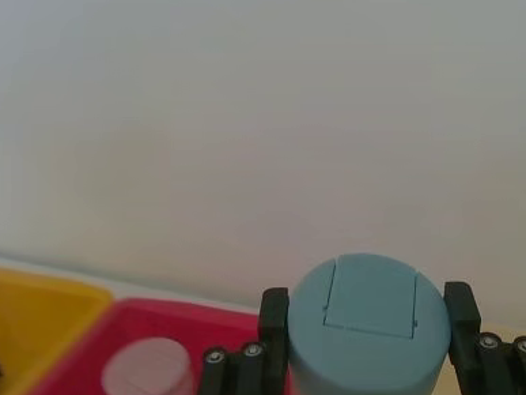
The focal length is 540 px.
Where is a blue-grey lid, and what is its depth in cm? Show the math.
Position in the image: (364, 333)
Endpoints: (290, 337), (449, 331)
Size in pixels = sqrt((449 - 290)**2 + (337 - 331)**2) = 159 px
Actual size ~ 4.5 cm
Distance = focal length * actual size / size in pixels = 540 * 4.5 / 159 = 15.3 cm
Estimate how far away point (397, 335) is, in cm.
15.0
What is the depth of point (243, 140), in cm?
41.4
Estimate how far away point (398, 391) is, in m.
0.14
